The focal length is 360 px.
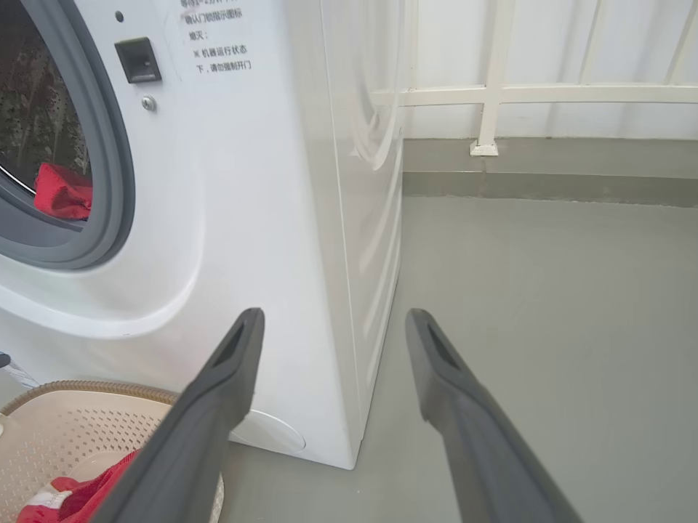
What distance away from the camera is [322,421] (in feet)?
1.104

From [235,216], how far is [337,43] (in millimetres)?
116

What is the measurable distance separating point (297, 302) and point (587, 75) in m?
0.928

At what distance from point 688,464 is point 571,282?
316mm

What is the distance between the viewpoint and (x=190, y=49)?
0.153 metres

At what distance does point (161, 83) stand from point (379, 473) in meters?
0.441

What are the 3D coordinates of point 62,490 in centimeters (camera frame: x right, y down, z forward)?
(-32.4, 26.0, 36.3)

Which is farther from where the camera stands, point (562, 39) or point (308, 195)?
point (562, 39)

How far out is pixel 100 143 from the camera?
214mm

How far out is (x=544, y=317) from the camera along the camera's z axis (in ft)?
1.950

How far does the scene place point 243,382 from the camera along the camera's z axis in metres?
0.081

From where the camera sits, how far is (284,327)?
0.261m

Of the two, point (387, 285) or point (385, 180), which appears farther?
point (387, 285)

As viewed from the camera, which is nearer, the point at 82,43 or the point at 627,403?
the point at 82,43

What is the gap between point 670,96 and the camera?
790 millimetres

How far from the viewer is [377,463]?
42.6 cm

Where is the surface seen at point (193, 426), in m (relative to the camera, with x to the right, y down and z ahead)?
(-0.029, 0.031, 0.063)

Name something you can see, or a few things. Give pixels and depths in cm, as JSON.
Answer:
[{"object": "red garment", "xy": [61, 193], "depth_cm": 34.1}, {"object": "grey gasket", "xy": [114, 182], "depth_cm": 23.2}, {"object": "white railing", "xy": [586, 94], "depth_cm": 81.8}]
